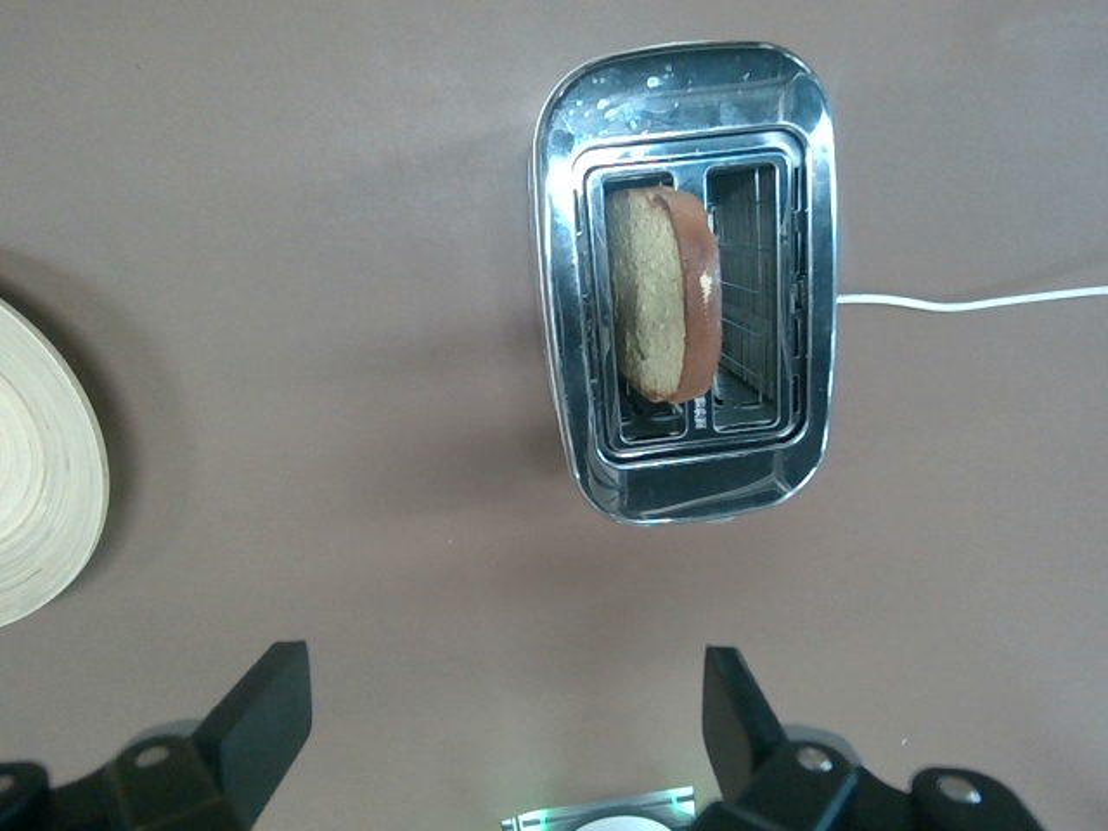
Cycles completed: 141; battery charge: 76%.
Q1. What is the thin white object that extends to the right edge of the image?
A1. A power cord

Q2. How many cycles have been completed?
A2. A total of 141 cycles have been completed.

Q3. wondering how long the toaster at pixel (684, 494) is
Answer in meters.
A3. About 0.246 m, I think.

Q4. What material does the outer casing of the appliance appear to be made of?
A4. Shiny metal

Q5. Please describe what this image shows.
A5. A slice of bread rests in one slot of a shiny two-slot toaster on a plain brownish-grey surface, with a round, pale object at the left edge and two black gripper fingers at the bottom.

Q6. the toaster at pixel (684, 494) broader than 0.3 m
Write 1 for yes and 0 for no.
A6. 0

